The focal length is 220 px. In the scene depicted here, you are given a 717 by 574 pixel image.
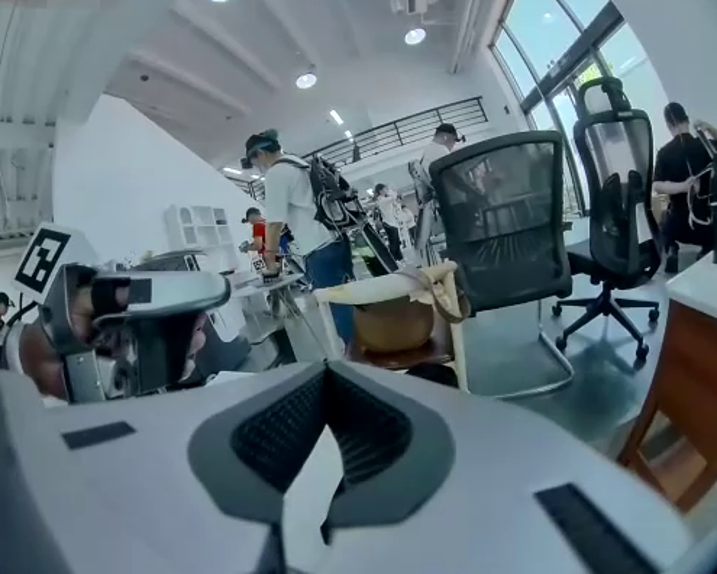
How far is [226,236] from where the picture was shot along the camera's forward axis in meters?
3.221

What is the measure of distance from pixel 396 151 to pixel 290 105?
10.360 feet

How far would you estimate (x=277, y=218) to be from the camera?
3.282 feet

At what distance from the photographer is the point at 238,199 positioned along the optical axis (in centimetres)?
373.7

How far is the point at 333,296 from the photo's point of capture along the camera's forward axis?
1.850 ft

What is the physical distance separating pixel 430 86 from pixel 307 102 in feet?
11.035

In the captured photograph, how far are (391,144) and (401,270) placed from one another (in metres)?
5.950

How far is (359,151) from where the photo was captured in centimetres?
526.1

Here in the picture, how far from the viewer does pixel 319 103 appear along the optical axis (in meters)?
4.509

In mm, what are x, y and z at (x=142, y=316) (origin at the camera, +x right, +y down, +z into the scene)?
(-159, 29, 118)

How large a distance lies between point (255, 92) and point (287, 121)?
4.024ft

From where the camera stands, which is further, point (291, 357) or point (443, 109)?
point (443, 109)

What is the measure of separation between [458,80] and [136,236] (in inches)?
301.61

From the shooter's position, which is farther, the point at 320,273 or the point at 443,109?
the point at 443,109

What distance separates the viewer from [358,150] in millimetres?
5181

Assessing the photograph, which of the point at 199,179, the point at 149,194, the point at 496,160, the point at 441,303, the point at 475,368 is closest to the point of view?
the point at 441,303

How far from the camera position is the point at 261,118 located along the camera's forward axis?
4.542m

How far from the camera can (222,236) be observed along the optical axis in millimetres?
3118

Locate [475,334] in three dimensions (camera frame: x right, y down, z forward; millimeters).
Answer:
(752, 313, 1349)

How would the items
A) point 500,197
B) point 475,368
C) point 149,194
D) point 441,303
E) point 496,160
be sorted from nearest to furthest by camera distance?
point 441,303 → point 496,160 → point 500,197 → point 475,368 → point 149,194

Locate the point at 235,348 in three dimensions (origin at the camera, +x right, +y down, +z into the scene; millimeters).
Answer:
(-1026, 553, 1671)

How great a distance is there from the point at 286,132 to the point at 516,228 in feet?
21.187

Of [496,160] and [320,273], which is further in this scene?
[320,273]
